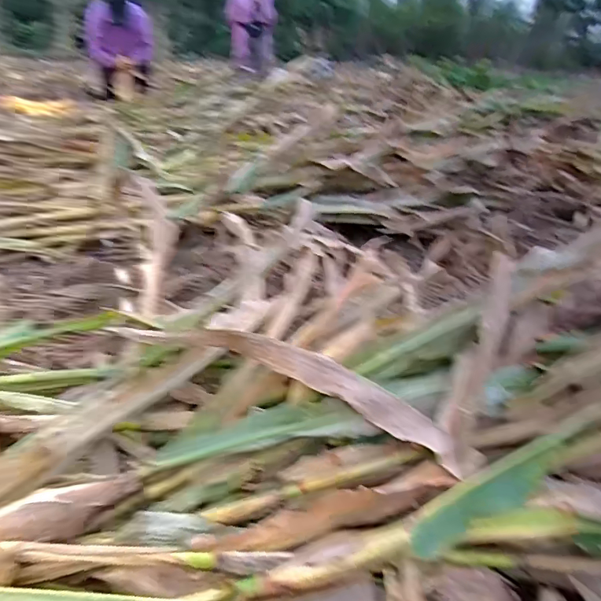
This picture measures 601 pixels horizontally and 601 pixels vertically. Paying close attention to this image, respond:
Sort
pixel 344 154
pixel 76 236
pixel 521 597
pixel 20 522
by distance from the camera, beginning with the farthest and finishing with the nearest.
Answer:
pixel 344 154
pixel 76 236
pixel 521 597
pixel 20 522

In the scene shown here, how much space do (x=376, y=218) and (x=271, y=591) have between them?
1.404 meters

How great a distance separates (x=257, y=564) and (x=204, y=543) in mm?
69

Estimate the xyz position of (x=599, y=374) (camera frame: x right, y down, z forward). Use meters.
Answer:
(0.443, 0.109, 0.690)

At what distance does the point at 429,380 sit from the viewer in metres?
0.707

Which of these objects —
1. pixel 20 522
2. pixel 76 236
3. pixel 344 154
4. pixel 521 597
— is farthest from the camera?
pixel 344 154

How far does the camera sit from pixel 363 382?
658 millimetres

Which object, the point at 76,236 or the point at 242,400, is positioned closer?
the point at 242,400

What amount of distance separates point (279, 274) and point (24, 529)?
25.48 inches

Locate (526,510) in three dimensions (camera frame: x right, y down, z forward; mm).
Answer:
(279, 258, 578)

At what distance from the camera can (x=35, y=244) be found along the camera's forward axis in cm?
159.4

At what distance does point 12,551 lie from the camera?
0.513 metres

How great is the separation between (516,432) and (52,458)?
62.9cm

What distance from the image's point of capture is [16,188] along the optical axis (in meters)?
1.662

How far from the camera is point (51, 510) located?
0.557 meters

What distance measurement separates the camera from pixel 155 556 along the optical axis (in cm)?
53.4

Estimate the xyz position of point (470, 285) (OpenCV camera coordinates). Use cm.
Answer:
(56.8, -5.0, 153.7)

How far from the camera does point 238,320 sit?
2.559 feet

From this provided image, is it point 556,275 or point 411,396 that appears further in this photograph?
point 556,275

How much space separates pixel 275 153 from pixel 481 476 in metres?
1.565

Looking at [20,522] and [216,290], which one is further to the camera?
[216,290]

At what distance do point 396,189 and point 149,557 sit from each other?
1.525 metres

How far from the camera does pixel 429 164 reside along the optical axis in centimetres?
184.9
